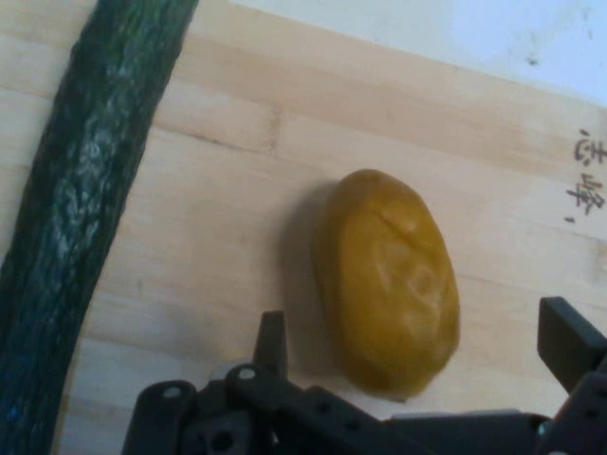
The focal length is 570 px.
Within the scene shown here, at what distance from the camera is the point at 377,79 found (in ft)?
0.893

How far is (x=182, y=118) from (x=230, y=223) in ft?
0.169

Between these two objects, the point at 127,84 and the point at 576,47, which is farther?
the point at 576,47

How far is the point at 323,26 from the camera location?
273mm

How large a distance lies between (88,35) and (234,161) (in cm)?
7.6

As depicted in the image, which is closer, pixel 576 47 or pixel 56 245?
pixel 56 245

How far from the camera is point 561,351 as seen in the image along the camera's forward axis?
0.158 m

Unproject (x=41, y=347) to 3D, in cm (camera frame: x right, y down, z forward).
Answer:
(-9.1, 4.2, 20.0)

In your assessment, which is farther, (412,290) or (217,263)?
(217,263)

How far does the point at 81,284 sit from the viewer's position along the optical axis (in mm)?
208

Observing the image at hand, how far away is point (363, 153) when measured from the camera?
26.4cm

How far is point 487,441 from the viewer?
0.343 feet

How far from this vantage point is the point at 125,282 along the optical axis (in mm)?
239

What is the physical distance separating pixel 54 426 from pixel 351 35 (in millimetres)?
209

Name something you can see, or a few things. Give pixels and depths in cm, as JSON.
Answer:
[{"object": "yellow-brown potato", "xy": [389, 279], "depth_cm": 19.4}]

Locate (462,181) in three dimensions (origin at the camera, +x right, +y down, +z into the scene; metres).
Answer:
(0.074, -0.021, 0.270)

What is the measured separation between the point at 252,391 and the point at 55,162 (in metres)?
0.133

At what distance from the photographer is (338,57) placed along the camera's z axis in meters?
0.271
